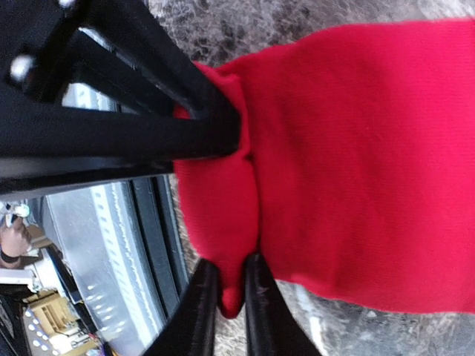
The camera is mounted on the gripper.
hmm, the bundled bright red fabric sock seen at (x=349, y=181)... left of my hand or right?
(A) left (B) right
(B) right
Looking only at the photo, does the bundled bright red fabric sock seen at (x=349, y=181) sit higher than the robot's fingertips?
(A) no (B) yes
(B) yes
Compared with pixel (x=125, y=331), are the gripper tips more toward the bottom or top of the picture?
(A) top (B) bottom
(A) top
